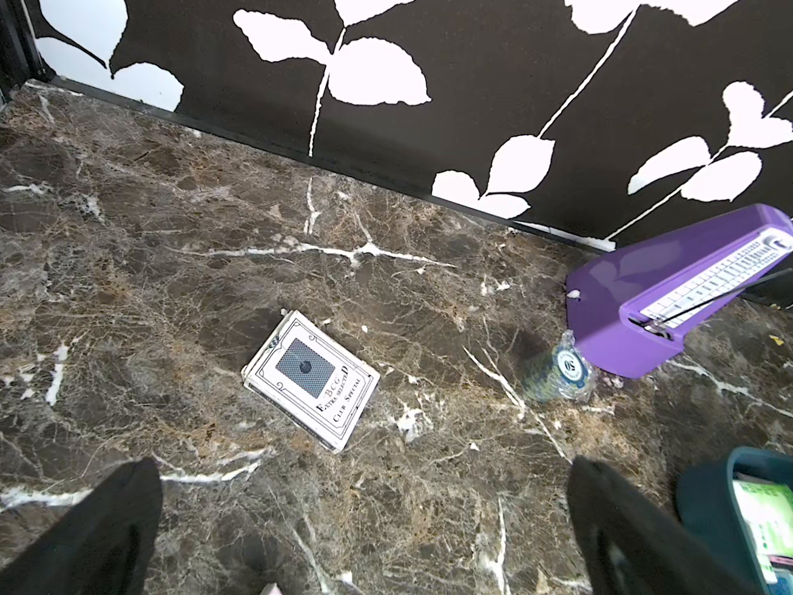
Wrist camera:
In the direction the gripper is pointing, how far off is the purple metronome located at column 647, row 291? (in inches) 10.9 inches.
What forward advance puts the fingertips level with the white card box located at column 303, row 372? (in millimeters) 184 millimeters.
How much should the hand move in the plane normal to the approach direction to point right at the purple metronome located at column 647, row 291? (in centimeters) 27.0 centimeters right, 12.8 centimeters down.
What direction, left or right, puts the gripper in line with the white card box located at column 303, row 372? Left.
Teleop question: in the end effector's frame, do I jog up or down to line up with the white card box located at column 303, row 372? Down.
